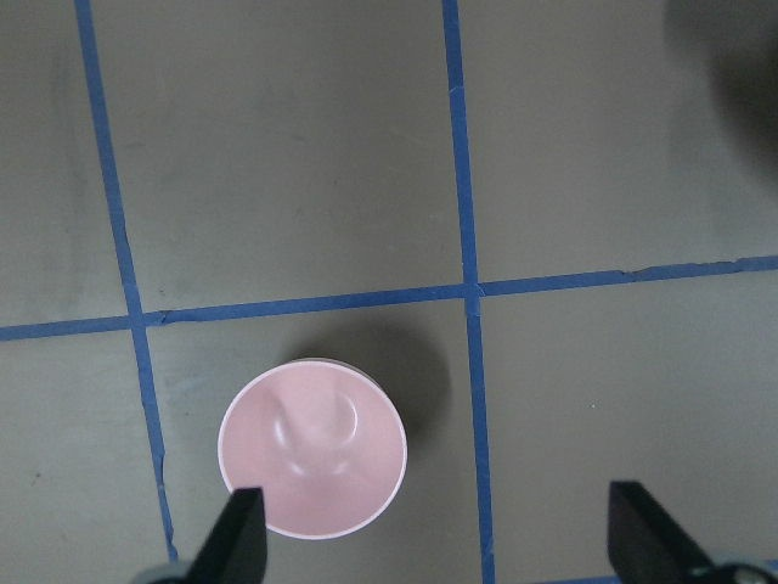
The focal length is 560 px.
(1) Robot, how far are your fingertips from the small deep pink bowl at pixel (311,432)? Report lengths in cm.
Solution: 25.9
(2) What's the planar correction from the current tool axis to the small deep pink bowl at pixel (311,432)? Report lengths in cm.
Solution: 7.2 to the left, 6.7 down
